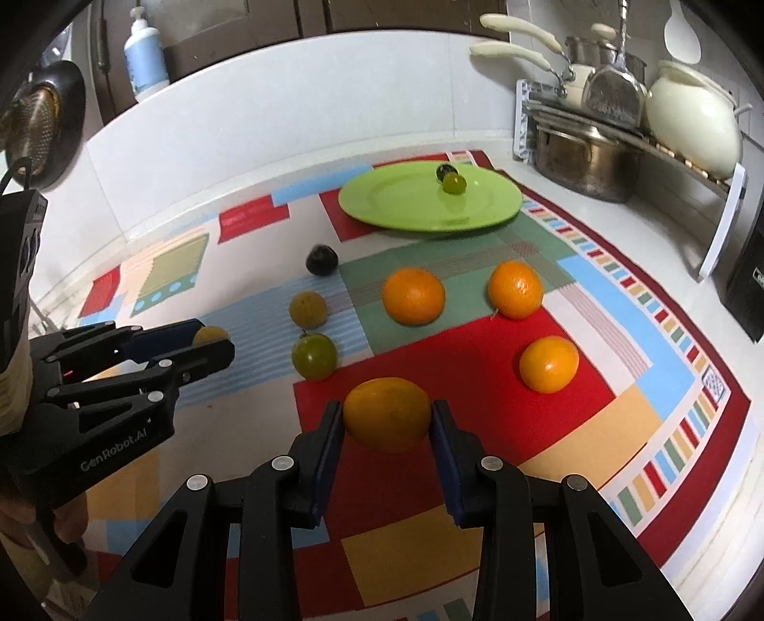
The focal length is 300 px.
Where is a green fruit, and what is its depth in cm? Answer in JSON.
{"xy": [314, 354], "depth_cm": 16.8}
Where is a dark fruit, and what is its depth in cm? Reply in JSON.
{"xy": [322, 262], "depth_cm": 24.1}
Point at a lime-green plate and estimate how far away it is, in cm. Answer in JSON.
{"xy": [401, 197], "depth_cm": 34.1}
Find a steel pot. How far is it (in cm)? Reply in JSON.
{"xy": [592, 165], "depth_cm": 30.7}
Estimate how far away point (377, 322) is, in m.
0.210
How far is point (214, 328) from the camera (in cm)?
15.4
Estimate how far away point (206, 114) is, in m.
0.275
